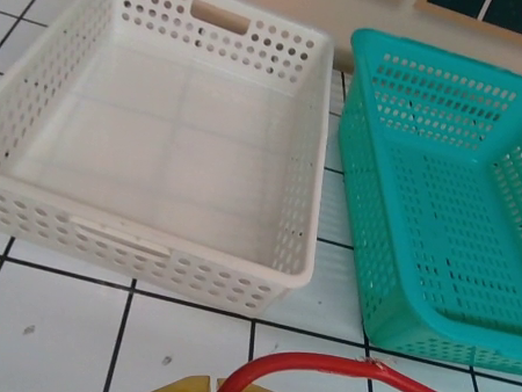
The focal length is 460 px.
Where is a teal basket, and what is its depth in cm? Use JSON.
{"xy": [458, 145], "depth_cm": 55.6}
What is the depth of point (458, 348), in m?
0.336
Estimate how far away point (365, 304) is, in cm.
38.0
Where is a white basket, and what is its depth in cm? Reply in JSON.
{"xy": [150, 145], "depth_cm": 44.6}
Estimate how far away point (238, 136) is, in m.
0.487
